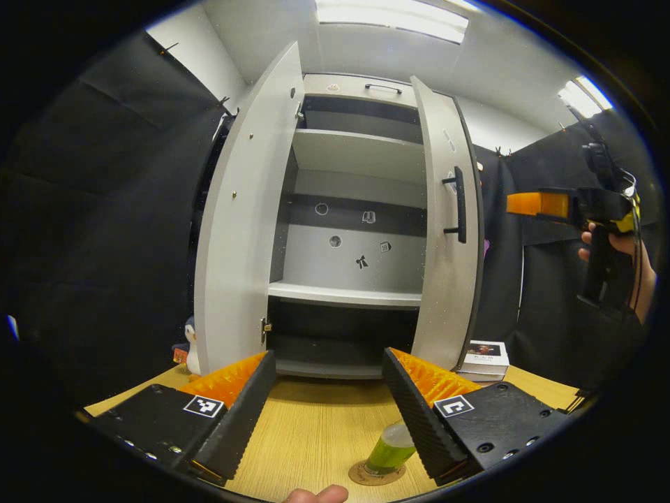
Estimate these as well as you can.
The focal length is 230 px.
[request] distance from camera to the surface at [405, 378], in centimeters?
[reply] 10.1 cm
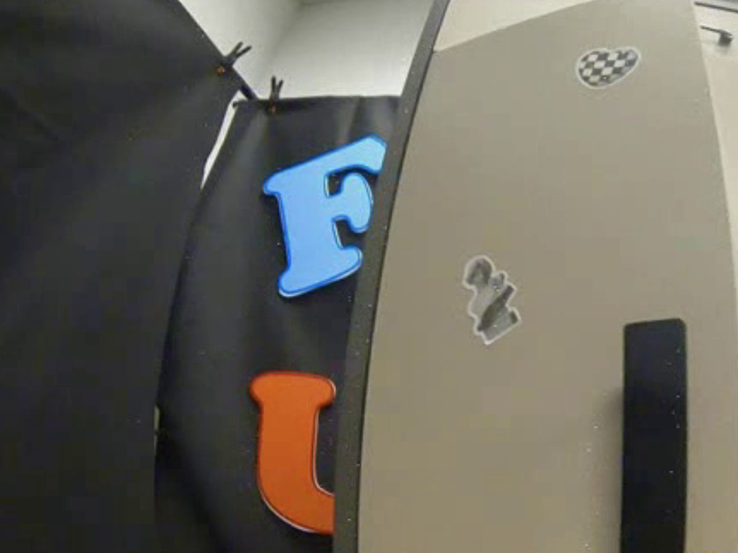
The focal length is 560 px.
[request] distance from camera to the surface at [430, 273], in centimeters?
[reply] 40.3 cm
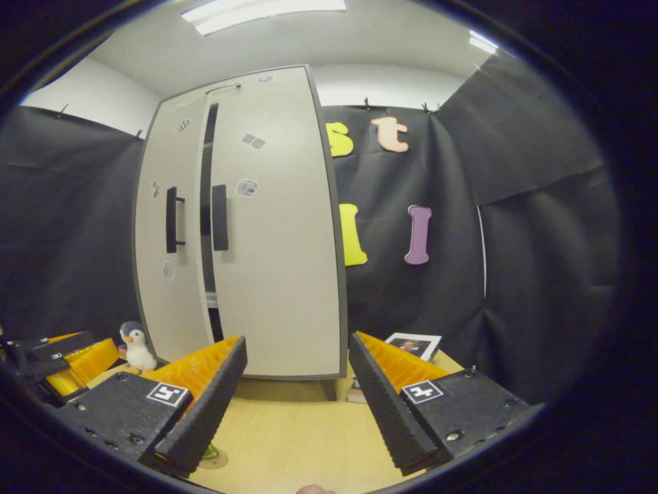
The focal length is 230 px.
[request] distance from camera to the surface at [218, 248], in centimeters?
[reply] 39.1 cm
